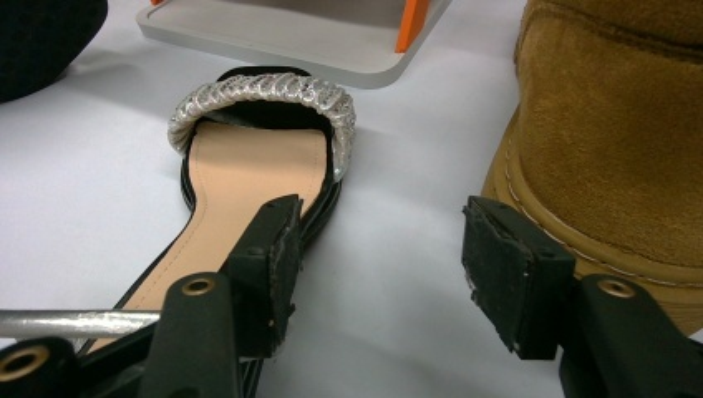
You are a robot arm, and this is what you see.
From where the picture was taken, the point at [435, 317] is about 14.5 centimetres away.
When the point at [241, 111] and the point at [461, 17] are compared by distance to the camera, the closer is the point at [241, 111].
Looking through the camera, the point at [335, 100] is about 16.6 centimetres away.
The direct distance between the point at [342, 65] and the point at [435, 317] works out to 17.0 centimetres.
The distance from the camera to the point at [337, 345] comes out to 14.1 centimetres.
The image puts the point at [22, 130] at a depth of 23.9 centimetres.
